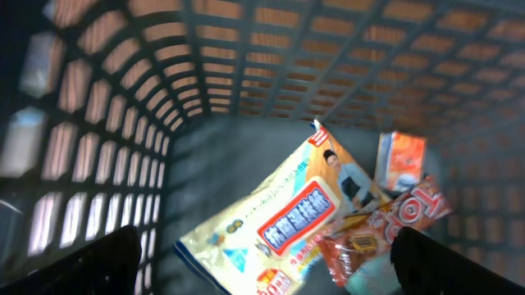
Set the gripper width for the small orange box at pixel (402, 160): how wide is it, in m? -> 0.060m
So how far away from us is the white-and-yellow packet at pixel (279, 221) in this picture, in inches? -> 11.1in
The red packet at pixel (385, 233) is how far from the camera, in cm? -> 30.7cm
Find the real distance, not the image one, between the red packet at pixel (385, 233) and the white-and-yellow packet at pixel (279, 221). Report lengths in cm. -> 12.9cm
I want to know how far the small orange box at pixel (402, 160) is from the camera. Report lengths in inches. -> 13.2in
